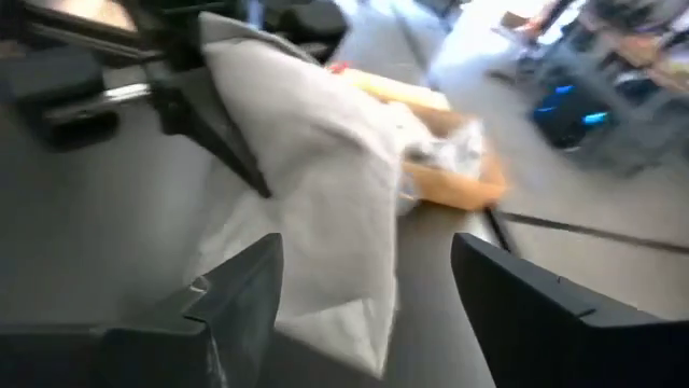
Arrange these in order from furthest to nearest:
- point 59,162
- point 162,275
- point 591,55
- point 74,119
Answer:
point 591,55, point 59,162, point 162,275, point 74,119

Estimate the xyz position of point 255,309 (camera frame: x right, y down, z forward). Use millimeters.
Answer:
(-20, 27, 79)

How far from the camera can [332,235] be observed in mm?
188

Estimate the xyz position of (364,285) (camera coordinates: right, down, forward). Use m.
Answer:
(0.012, 0.050, 0.187)

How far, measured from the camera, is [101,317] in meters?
0.296

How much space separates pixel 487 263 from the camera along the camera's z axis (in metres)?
0.085

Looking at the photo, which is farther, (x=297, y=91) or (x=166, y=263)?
(x=166, y=263)

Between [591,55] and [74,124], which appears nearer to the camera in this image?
[74,124]

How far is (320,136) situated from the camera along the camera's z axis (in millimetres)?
181

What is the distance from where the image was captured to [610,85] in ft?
9.823

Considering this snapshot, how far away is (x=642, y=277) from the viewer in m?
2.229

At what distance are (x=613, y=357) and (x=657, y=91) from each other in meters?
3.754

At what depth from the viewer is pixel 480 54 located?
4103 mm

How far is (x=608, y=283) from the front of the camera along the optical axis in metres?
2.054

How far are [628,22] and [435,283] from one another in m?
4.065

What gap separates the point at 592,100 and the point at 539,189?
0.958 meters

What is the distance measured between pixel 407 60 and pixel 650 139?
7.212 ft

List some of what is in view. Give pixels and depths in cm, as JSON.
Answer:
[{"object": "orange basket", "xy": [463, 178], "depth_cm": 53.1}]
